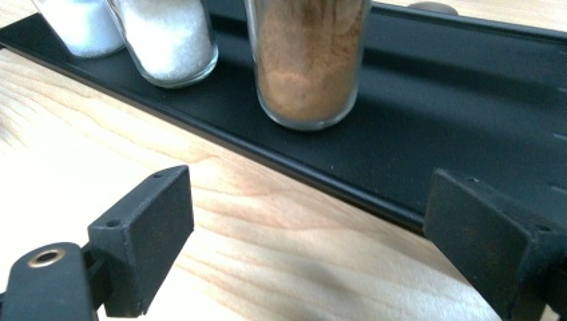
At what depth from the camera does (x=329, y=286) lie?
125mm

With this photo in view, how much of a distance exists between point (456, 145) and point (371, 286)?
0.094 m

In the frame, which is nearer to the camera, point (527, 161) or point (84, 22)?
point (527, 161)

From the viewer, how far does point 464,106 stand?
0.582 ft

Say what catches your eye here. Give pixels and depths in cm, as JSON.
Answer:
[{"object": "brown jar", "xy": [308, 60], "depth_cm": 14.0}]

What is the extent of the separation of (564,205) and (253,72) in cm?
19.4

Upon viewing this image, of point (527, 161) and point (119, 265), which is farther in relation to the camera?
point (527, 161)

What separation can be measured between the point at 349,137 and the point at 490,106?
0.089 metres

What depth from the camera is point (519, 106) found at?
6.82 inches

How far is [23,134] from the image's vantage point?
20.1 centimetres

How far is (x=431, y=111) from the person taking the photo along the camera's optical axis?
0.177m

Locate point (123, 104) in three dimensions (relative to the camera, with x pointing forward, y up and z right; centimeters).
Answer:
(20.9, 4.0, -11.5)

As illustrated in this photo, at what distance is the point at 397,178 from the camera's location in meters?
0.151

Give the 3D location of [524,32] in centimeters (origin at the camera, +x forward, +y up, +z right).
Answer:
(21.6, 9.5, 18.0)

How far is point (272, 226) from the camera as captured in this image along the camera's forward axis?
143mm

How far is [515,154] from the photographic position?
154 millimetres

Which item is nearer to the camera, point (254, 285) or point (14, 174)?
point (254, 285)

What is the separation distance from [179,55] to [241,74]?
0.046m
